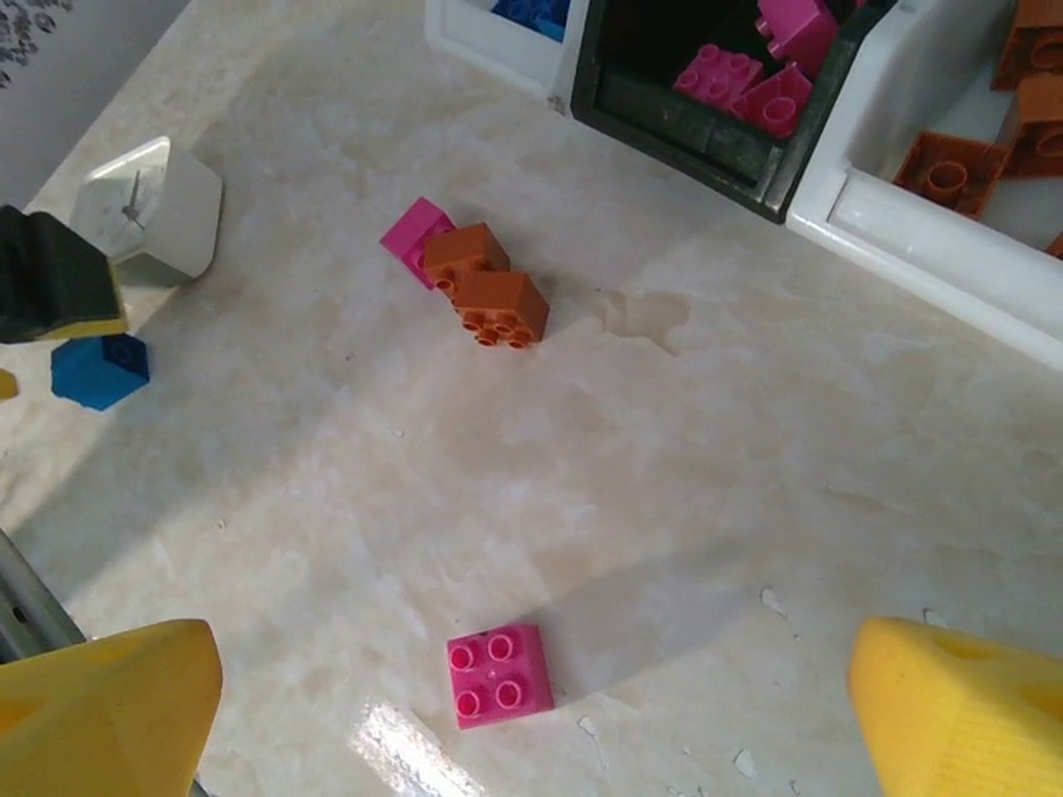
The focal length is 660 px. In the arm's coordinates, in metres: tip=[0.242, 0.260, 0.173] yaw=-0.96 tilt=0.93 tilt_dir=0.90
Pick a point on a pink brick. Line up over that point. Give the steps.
Pink brick: at (718, 75)
Where the gripper would land: (697, 679)
Error right in the image: about 0.042 m
Error up in the image: about 0.252 m
Image right, in the arm's axes = (cos(yaw), sin(yaw)) = (cos(-0.96), sin(-0.96)) = (0.574, -0.819)
Image up, in the arm's axes = (-sin(yaw), cos(yaw)) = (0.819, 0.574)
Move = error right * image right + error up * image up = 0.042 * (0.574, -0.819) + 0.252 * (0.819, 0.574) = (0.230, 0.110) m
Goal = tip + move = (0.242, 0.260) + (0.230, 0.110) = (0.472, 0.370) m
Length of the move = sqrt(0.230^2 + 0.110^2) = 0.255 m
Already lined up (within 0.02 m)? 0.255 >= 0.02, so no
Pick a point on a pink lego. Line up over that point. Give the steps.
Pink lego: at (500, 681)
Where the gripper would land: (697, 679)
Error right in the image: about -0.067 m
Error up in the image: about 0.000 m
Image right, in the arm's axes = (cos(yaw), sin(yaw)) = (cos(-0.96), sin(-0.96)) = (0.574, -0.819)
Image up, in the arm's axes = (-sin(yaw), cos(yaw)) = (0.819, 0.574)
Move = error right * image right + error up * image up = -0.067 * (0.574, -0.819) + 0.000 * (0.819, 0.574) = (-0.038, 0.055) m
Goal = tip + move = (0.242, 0.260) + (-0.038, 0.055) = (0.204, 0.315) m
Length of the move = sqrt((-0.038)^2 + 0.055^2) = 0.067 m
Already lined up (within 0.02 m)? 0.067 >= 0.02, so no
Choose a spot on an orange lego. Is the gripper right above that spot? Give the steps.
Orange lego: at (500, 306)
Where the gripper would land: (697, 679)
Error right in the image: about -0.062 m
Error up in the image: about 0.148 m
Image right, in the arm's axes = (cos(yaw), sin(yaw)) = (cos(-0.96), sin(-0.96)) = (0.574, -0.819)
Image up, in the arm's axes = (-sin(yaw), cos(yaw)) = (0.819, 0.574)
Move = error right * image right + error up * image up = -0.062 * (0.574, -0.819) + 0.148 * (0.819, 0.574) = (0.086, 0.136) m
Goal = tip + move = (0.242, 0.260) + (0.086, 0.136) = (0.328, 0.396) m
Length of the move = sqrt(0.086^2 + 0.136^2) = 0.161 m
Lined up (within 0.02 m)? 0.161 >= 0.02, so no
